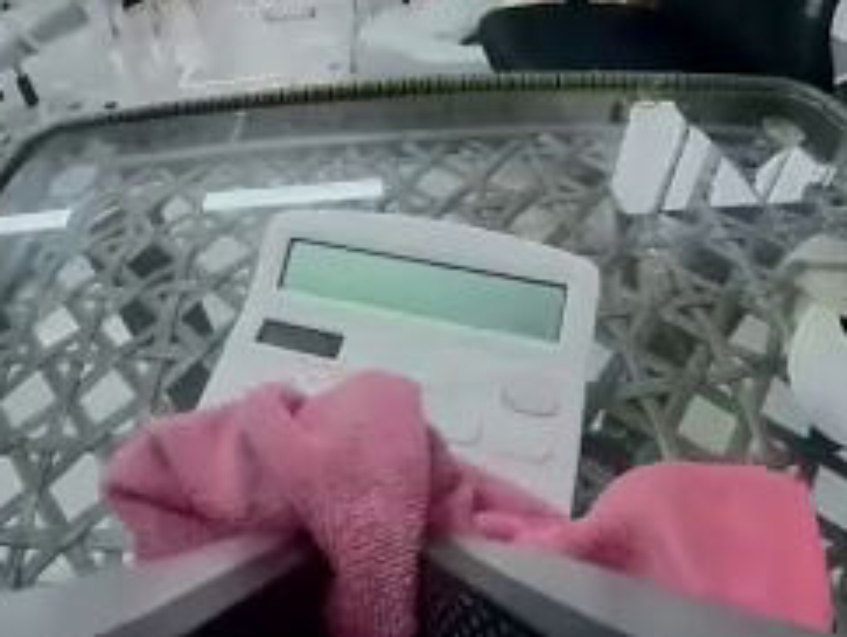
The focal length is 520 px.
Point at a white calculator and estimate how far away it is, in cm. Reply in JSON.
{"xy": [407, 323], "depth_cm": 16.8}
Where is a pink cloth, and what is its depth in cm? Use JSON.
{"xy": [341, 474], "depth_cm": 9.8}
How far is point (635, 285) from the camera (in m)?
0.232
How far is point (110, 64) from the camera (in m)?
2.189
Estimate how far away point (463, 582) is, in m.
0.080
